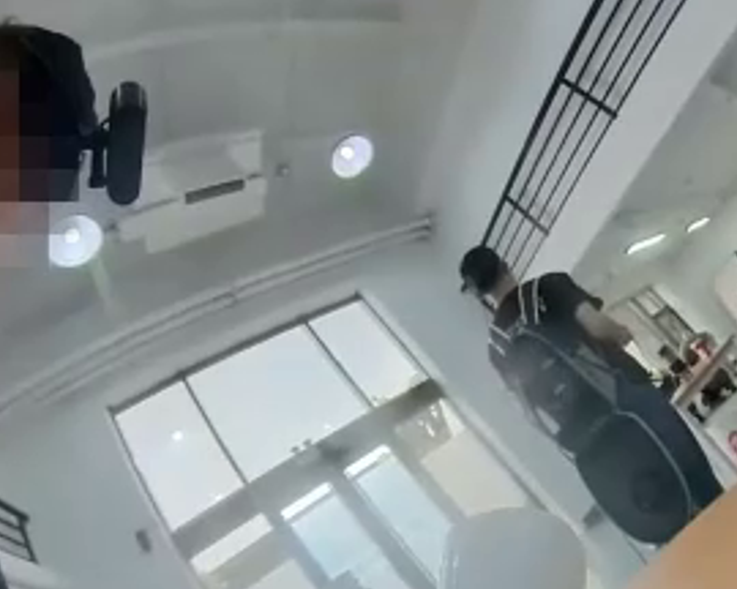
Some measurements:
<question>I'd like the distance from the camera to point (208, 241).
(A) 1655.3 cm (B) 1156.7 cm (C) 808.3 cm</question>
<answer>C</answer>
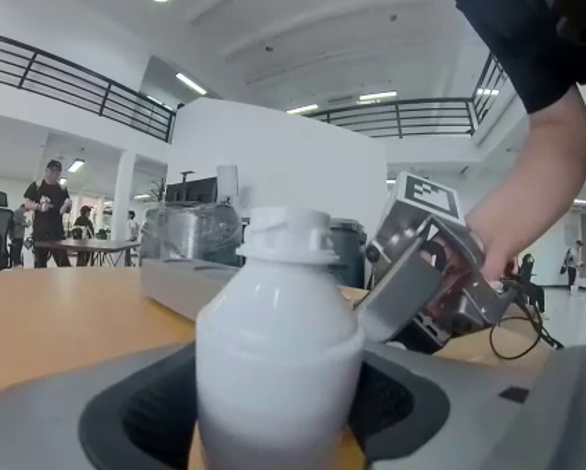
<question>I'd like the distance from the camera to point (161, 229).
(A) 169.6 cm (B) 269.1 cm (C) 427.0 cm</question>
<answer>A</answer>
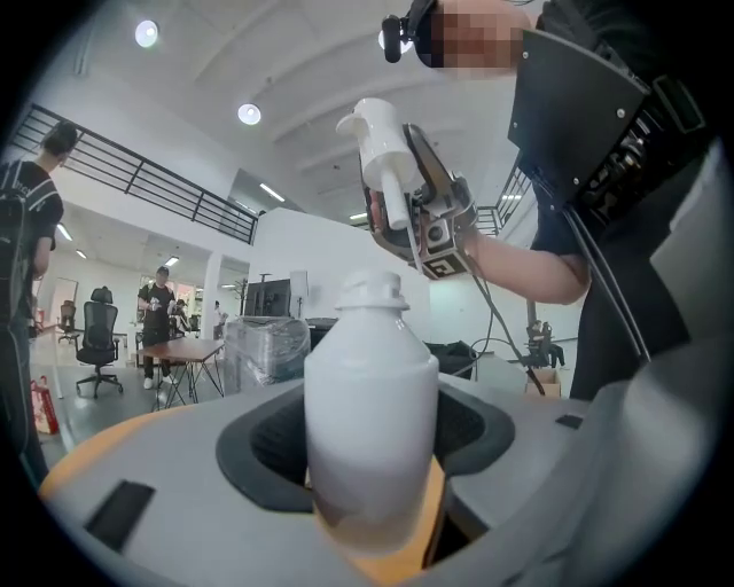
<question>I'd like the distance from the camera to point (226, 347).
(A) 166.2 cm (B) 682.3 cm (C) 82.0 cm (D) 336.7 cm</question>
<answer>A</answer>
